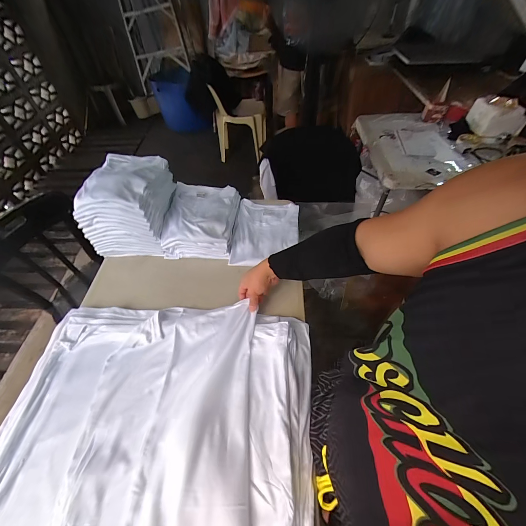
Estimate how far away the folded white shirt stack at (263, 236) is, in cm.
83.2
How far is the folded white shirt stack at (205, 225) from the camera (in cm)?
82.0
